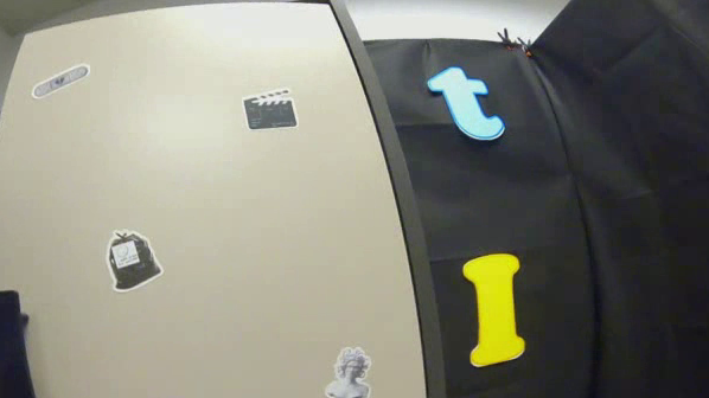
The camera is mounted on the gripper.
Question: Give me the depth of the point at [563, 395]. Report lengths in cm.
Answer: 81.9

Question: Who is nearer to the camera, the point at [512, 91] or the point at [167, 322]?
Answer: point at [167, 322]

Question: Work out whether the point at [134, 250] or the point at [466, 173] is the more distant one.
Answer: point at [466, 173]

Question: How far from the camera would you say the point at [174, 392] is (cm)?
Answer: 25.6

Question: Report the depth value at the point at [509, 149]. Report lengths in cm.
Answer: 101.1

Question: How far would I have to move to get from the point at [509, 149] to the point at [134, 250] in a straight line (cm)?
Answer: 98.4

